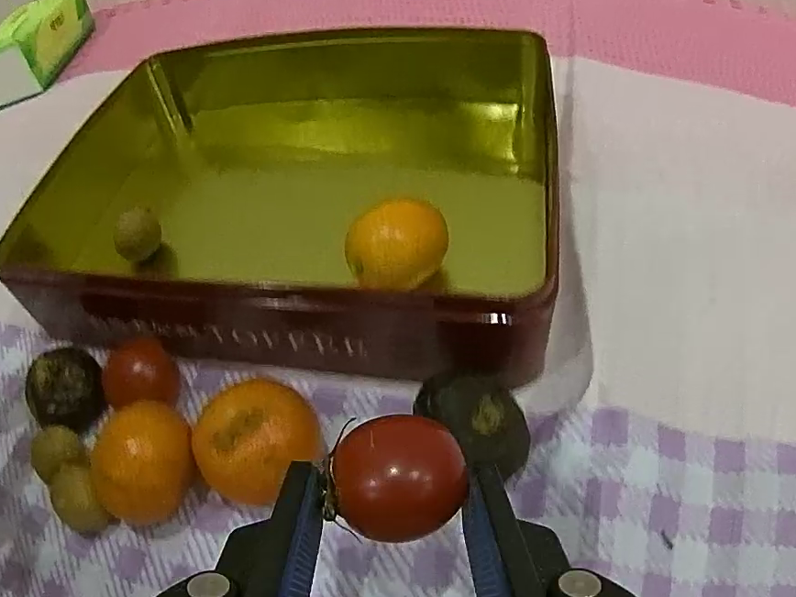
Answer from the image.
[INFO] the red tomato at (401, 479) - width: 2.7 centimetres
[INFO] the red tomato at (401, 479) distance from lens: 10.7 centimetres
[INFO] the dark round fruit at (477, 408) depth: 17.1 centimetres
